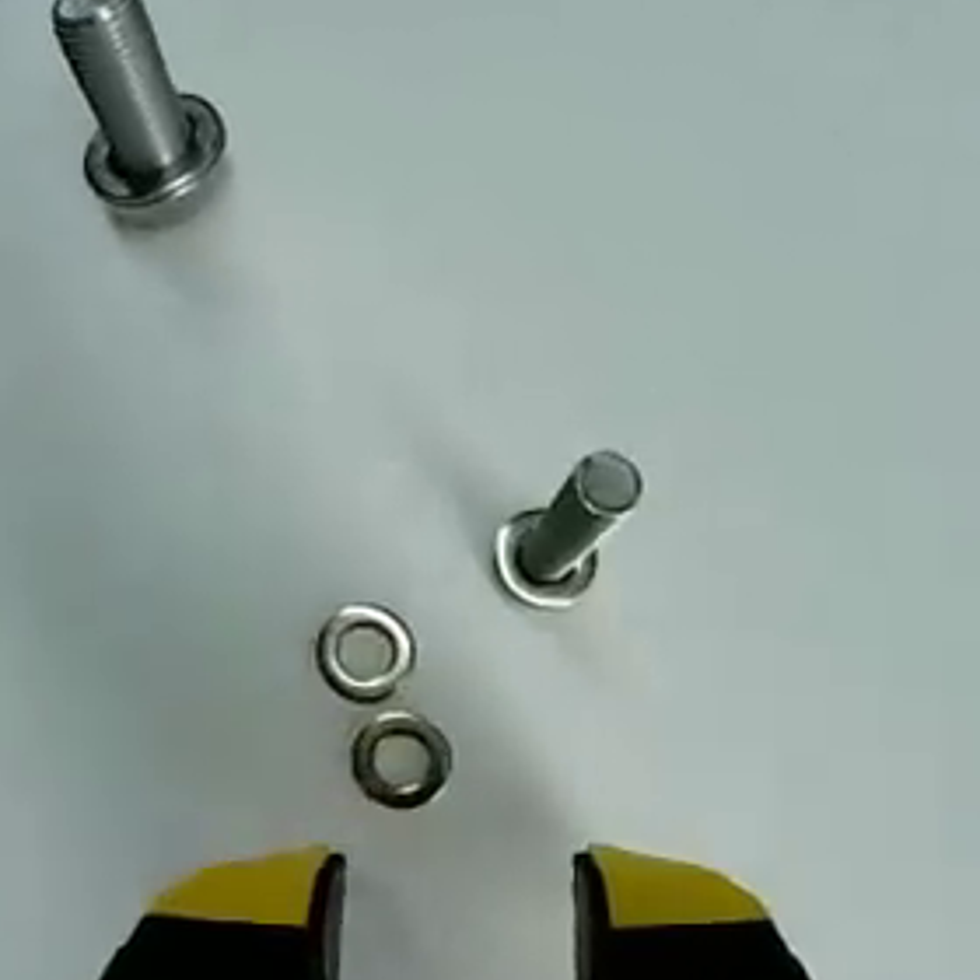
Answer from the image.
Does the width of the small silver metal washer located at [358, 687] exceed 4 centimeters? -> No.
